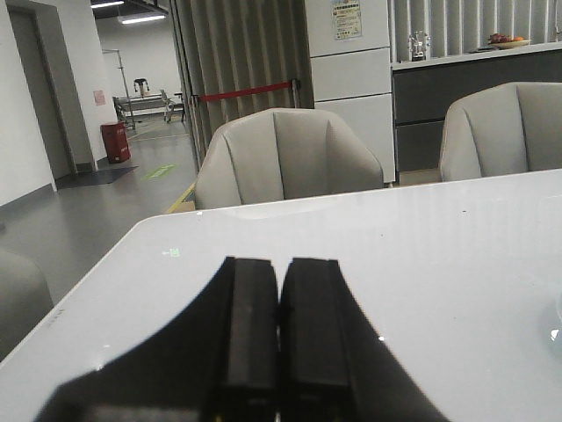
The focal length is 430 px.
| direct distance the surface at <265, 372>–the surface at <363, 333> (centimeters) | 2.2 |
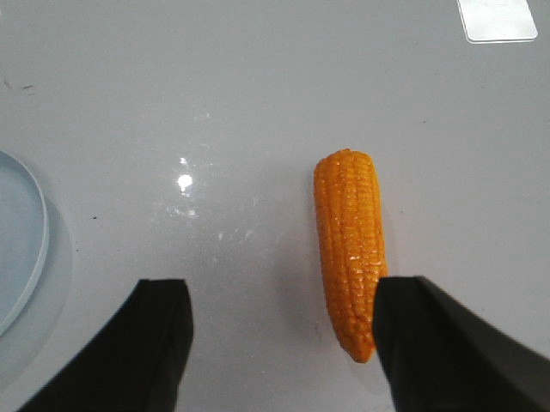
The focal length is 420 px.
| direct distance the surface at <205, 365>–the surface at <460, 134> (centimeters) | 25.8 |
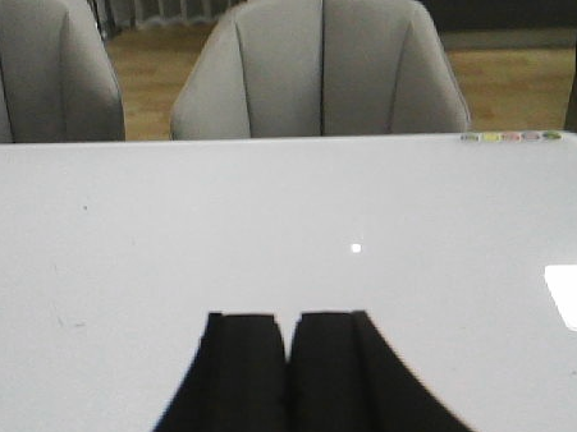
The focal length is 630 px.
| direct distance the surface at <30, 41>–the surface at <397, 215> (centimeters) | 80.1 |
